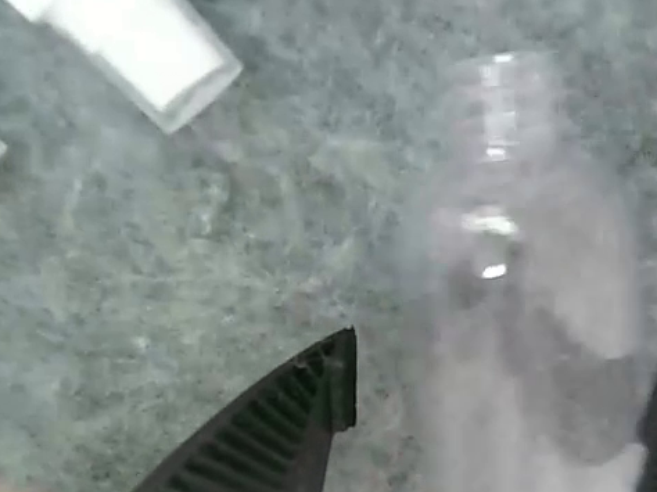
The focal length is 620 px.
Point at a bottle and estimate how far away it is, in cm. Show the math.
Position in the image: (528, 390)
Edge pixels: (429, 321), (638, 317)
Apparent size = sqrt((638 - 429)**2 + (321 - 317)**2) = 209 px
Physical size ~ 5.0 cm
Depth = focal length * physical size / apparent size = 620 * 5.0 / 209 = 14.8 cm
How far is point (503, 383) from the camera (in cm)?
14.7
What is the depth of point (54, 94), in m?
0.114
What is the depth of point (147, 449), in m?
0.135
